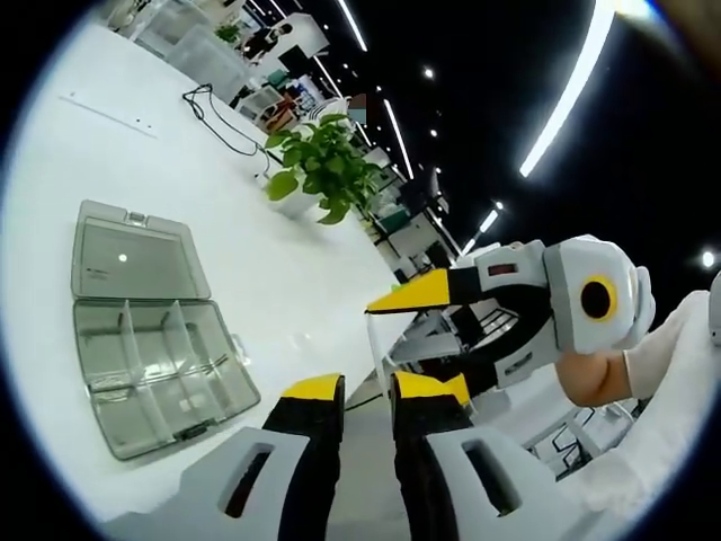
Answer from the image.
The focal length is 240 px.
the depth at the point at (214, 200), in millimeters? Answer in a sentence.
Seen from the camera, the point at (214, 200) lies at a depth of 375 mm.

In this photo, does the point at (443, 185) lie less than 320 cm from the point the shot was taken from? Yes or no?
no

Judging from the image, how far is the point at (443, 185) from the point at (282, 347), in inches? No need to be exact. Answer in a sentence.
The vector from the point at (443, 185) to the point at (282, 347) has a length of 223 in.

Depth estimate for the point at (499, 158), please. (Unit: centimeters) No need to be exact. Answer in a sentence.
From the lens, the point at (499, 158) is about 309 cm away.

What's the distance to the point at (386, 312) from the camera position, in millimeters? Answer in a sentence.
The distance between the lens and the point at (386, 312) is 133 mm.

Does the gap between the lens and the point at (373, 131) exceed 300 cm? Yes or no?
yes

